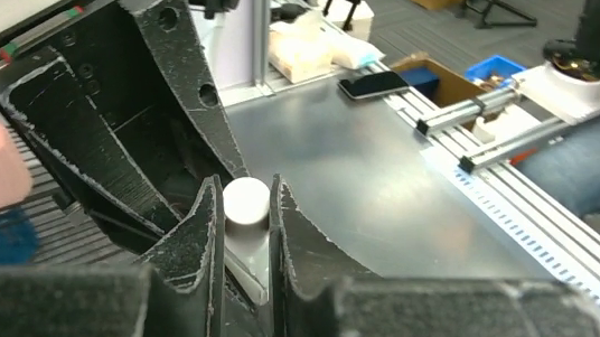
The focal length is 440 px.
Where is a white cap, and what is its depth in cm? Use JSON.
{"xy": [245, 196], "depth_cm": 13.2}
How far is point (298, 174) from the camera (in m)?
0.759
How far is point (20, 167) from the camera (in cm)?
52.1
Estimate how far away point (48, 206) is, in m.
0.690
